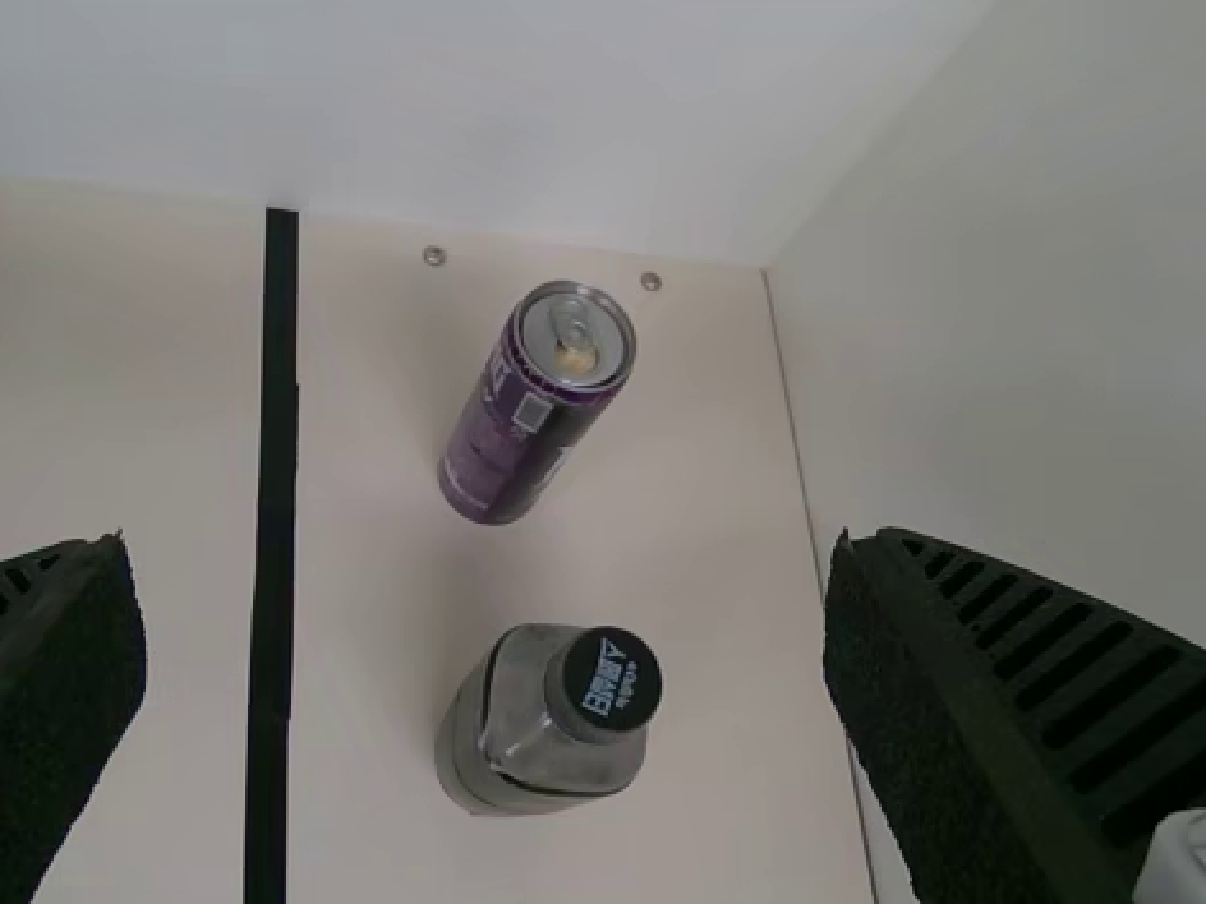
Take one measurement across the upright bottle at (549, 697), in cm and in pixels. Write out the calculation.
Actual span ≈ 7.4 cm
Edge pixels: (549, 624), (549, 810)
Span in the image = 810 - 624 = 186 px
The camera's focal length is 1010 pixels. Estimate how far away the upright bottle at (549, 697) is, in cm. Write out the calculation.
Depth = focal length × actual span / span in the image = 1010 × 7.4 / 186 = 40.2 cm
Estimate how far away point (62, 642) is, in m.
0.090
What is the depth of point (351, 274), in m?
0.580
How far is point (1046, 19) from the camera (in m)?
0.455
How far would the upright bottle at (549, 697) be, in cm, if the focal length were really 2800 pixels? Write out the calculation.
Depth = focal length × actual span / span in the image = 2800 × 7.4 / 186 = 111.4 cm
